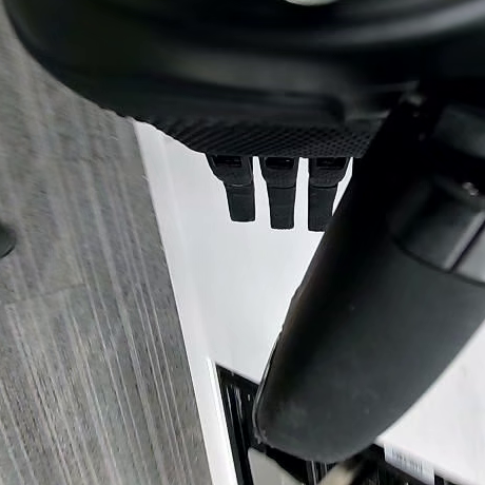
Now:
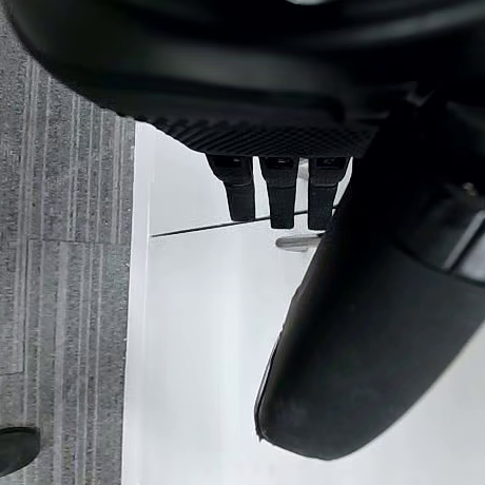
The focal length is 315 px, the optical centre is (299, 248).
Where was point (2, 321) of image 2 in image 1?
[53, 239]
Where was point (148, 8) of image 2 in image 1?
on the gripper
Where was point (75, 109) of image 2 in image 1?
hidden
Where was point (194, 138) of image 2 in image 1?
on the gripper
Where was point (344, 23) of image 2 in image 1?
on the gripper
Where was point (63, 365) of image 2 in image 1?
[117, 274]
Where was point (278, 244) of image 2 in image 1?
hidden
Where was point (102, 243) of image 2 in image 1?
[119, 159]
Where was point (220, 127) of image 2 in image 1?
on the gripper
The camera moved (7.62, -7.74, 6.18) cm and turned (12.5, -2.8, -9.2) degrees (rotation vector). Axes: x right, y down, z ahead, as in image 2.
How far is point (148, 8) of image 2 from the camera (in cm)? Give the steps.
In image 1: it moves with the camera, so can't triangulate
Depth ≈ 3.9 cm
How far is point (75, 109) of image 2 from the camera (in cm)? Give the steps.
In image 1: hidden, so can't triangulate
Depth ≈ 57.8 cm
